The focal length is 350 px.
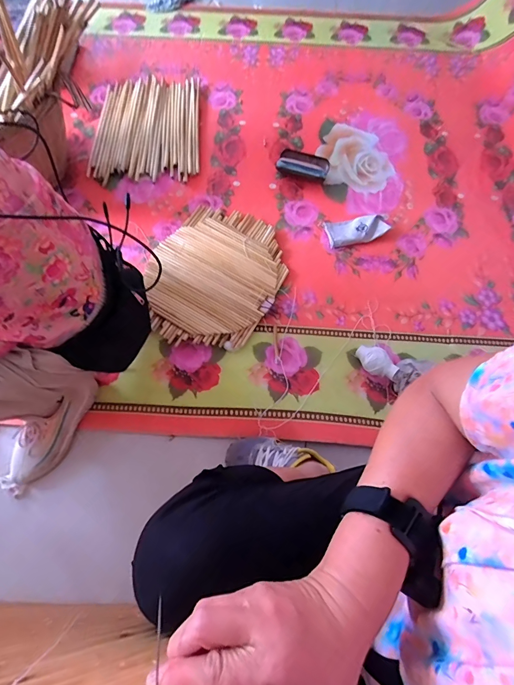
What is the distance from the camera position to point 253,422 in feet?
2.566

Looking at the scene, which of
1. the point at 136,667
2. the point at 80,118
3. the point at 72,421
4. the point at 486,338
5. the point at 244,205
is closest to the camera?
the point at 136,667

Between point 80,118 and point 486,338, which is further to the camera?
point 80,118

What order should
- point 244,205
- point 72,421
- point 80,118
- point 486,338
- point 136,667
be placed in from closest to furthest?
1. point 136,667
2. point 72,421
3. point 486,338
4. point 244,205
5. point 80,118

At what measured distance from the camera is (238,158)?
1.131 m

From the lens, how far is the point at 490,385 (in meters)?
0.267

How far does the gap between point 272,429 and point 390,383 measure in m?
0.303

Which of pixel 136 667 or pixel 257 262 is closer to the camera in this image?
pixel 136 667

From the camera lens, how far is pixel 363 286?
0.946m

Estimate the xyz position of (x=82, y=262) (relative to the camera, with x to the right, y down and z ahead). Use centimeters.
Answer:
(-30.7, -14.1, 62.4)

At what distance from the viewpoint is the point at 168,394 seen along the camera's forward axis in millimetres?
814

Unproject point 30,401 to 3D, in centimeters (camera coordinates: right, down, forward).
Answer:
(-38.9, 10.1, 60.9)

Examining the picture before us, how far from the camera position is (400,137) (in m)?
1.135

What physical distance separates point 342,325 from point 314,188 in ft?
1.476

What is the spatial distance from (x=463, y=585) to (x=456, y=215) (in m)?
1.072

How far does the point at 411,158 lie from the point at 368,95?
1.008 ft

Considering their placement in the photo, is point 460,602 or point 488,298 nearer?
point 460,602

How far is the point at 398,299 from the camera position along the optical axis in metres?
0.934

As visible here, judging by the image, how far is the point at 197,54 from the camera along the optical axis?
1.333 meters

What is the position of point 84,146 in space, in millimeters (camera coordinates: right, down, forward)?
(-561, -638, 1153)

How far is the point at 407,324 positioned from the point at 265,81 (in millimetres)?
1042

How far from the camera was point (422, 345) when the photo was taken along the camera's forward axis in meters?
0.888

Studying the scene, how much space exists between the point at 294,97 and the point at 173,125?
1.413 feet
